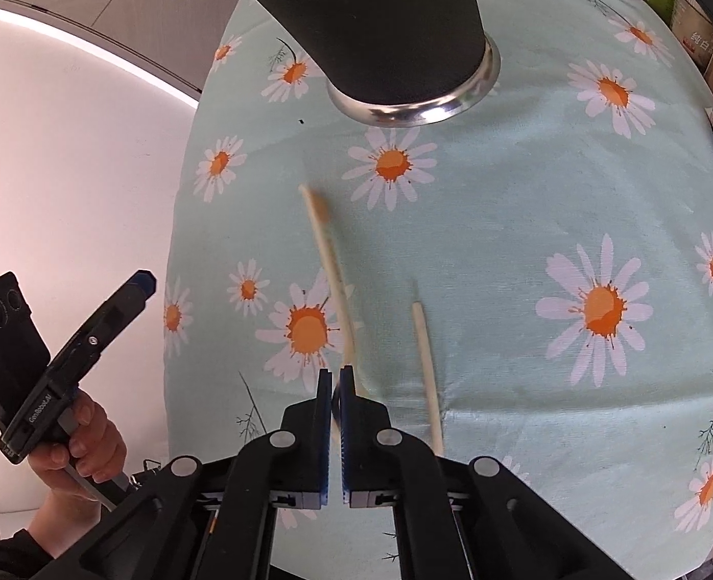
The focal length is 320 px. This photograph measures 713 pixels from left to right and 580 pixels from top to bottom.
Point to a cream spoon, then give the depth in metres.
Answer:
(330,257), 0.173 metres

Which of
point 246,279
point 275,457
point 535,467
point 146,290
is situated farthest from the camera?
point 246,279

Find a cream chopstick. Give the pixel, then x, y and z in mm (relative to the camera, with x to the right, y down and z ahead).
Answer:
(425, 364), at (33, 35, 145)

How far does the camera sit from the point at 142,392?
108.4 centimetres

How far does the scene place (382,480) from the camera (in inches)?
2.59

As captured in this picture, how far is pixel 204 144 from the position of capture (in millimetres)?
241

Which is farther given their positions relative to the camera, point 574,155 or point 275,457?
point 574,155

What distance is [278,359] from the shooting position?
0.588 feet

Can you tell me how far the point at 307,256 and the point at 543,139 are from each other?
15.0cm

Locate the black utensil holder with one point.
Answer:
[377, 28]

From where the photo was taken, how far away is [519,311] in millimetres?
130

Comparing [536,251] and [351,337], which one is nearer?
[536,251]

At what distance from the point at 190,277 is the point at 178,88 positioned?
1.61 meters

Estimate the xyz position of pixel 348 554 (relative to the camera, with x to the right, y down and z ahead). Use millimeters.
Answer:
(-1, 164, 143)

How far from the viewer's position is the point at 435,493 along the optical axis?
56mm

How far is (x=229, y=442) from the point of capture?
18.9cm

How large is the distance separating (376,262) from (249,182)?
0.12 metres

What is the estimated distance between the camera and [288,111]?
202mm

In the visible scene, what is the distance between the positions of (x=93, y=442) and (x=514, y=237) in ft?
0.98

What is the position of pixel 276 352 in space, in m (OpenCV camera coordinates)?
(-0.048, 0.037, 0.180)
